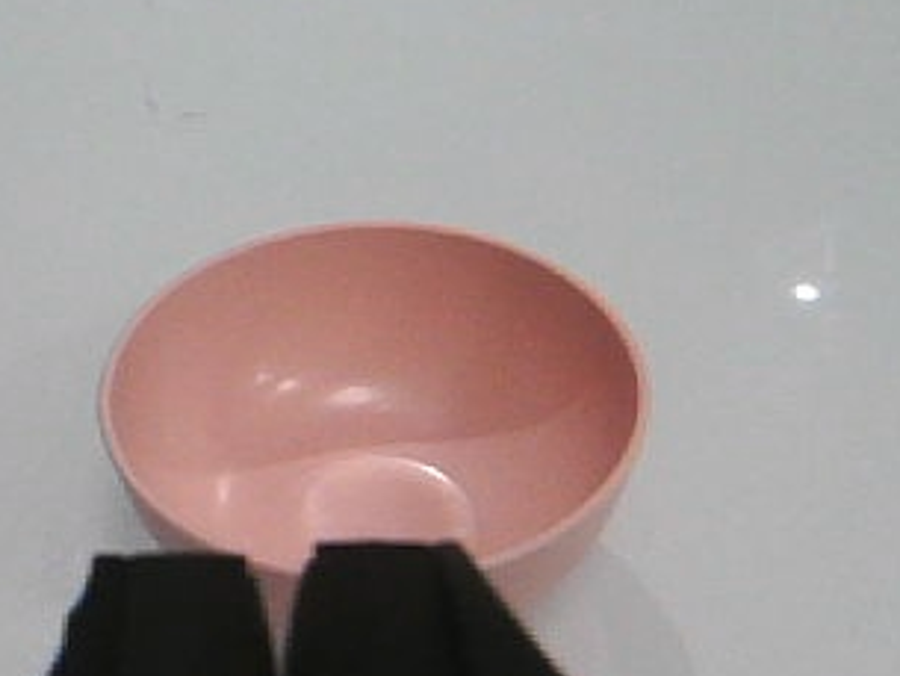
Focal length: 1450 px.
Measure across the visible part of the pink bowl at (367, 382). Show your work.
True span ≈ 13.0 cm
Edge pixels: (105, 381), (640, 428)
Span in pixels = √((640 − 105)² + (428 − 381)²) = 537 px
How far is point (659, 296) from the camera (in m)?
0.470
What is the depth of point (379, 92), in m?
0.591
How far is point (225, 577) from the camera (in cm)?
10.2
